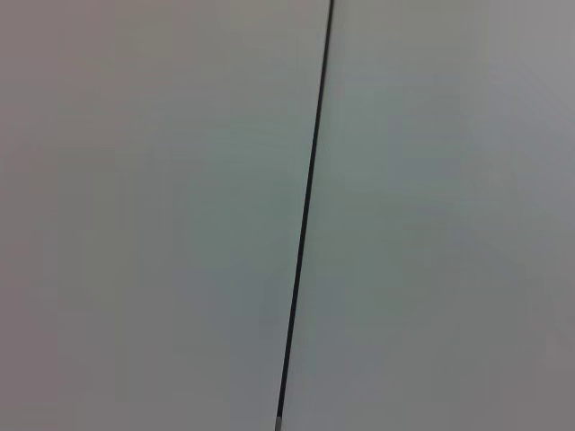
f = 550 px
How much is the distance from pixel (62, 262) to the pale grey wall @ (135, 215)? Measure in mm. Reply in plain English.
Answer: In the real scene, pixel (62, 262) and the pale grey wall @ (135, 215) are separated by 58 millimeters, point to point.
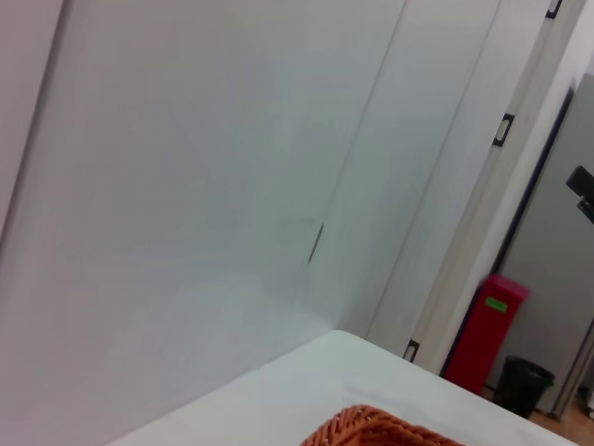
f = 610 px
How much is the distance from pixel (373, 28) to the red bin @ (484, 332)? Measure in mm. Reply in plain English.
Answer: In the real scene, pixel (373, 28) and the red bin @ (484, 332) are separated by 1725 millimeters, point to point.
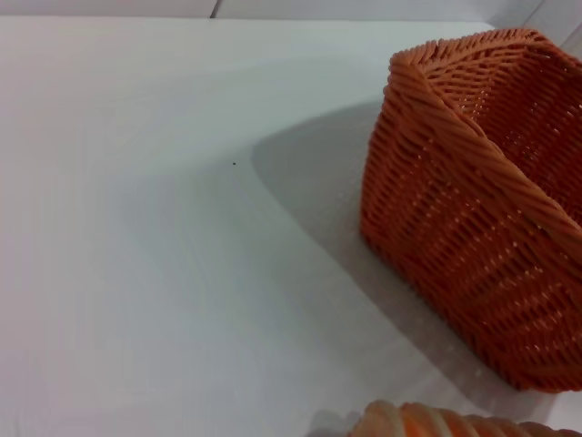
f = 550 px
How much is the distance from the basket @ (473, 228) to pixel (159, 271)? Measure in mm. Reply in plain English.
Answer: In the real scene, the basket @ (473, 228) and pixel (159, 271) are separated by 133 millimeters, point to point.
